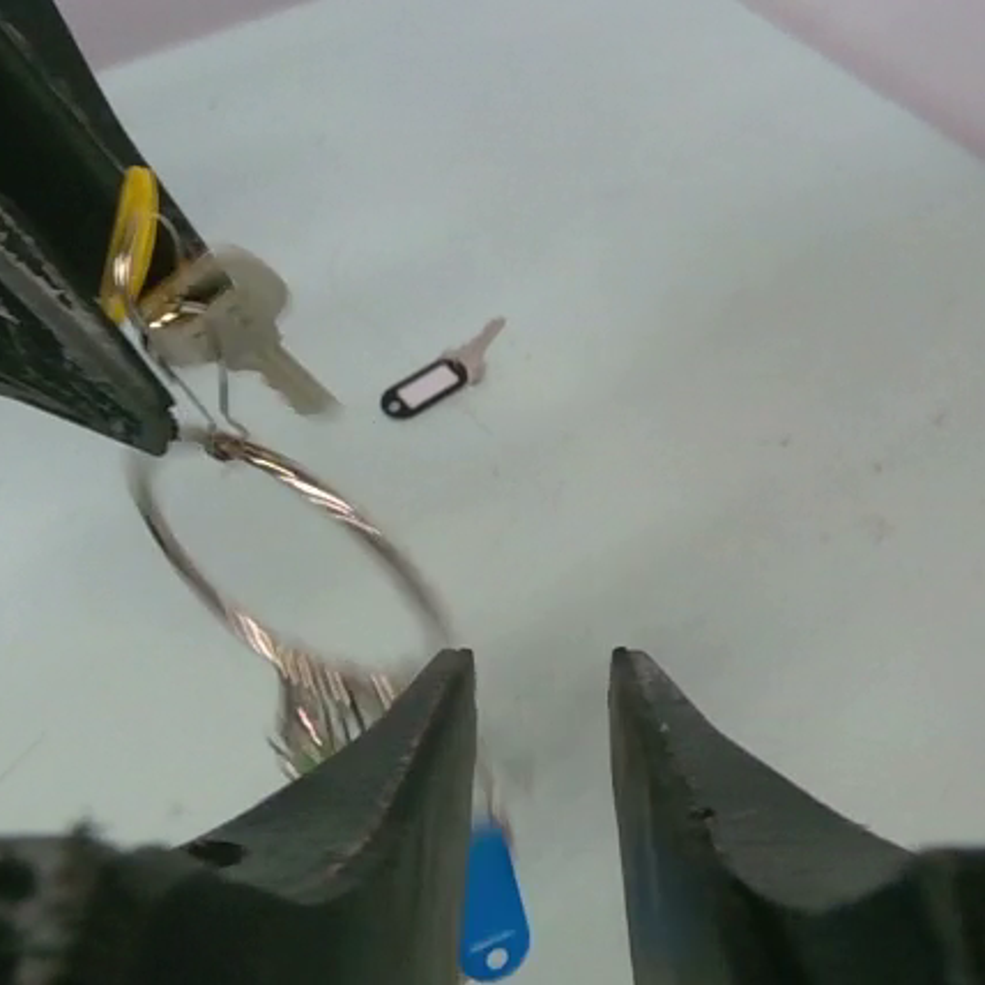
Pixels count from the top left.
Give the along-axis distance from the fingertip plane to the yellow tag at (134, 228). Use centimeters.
5.8 centimeters
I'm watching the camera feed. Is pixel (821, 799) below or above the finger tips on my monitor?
Below
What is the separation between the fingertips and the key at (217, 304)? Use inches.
3.3 inches
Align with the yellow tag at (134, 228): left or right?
Left
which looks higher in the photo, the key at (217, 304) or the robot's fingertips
The key at (217, 304)
